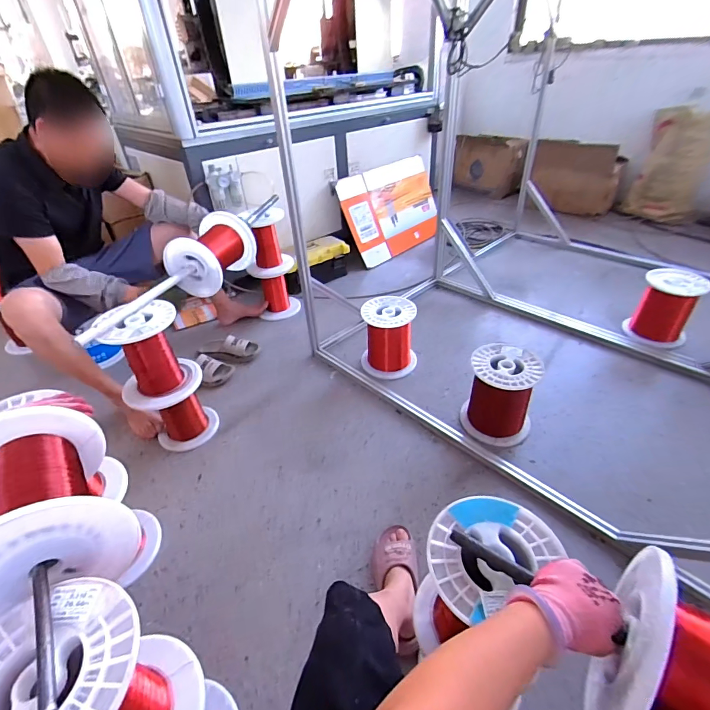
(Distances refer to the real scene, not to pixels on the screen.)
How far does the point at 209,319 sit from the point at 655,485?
165.6 centimetres

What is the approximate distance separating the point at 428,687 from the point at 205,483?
0.952 meters

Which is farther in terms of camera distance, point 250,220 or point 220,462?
point 250,220

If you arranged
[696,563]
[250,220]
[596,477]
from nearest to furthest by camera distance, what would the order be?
[696,563] < [596,477] < [250,220]

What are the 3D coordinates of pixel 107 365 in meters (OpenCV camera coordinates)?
(-0.893, 0.037, 1.393)

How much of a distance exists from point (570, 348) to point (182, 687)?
4.669 feet

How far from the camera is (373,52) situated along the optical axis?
208.9cm

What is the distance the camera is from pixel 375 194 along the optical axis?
2107 millimetres

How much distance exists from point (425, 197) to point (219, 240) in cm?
145.7

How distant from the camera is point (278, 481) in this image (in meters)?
1.088

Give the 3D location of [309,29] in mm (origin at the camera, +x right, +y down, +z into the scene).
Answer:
(-247, -1748, 2072)

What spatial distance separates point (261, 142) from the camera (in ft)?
5.447

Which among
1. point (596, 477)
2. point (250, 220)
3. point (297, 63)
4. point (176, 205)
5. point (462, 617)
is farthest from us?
point (297, 63)

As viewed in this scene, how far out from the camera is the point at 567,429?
118.3cm

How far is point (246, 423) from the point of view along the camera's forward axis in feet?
4.132

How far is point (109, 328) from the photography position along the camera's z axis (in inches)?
36.77

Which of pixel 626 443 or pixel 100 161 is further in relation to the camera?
pixel 100 161

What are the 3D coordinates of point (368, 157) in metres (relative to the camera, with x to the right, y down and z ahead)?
(0.071, -1.063, 2.069)

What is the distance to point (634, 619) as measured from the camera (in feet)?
1.331

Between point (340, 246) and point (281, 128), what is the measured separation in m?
0.853

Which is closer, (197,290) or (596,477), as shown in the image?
(596,477)

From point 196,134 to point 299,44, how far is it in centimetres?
108.8

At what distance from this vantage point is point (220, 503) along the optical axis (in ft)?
3.431
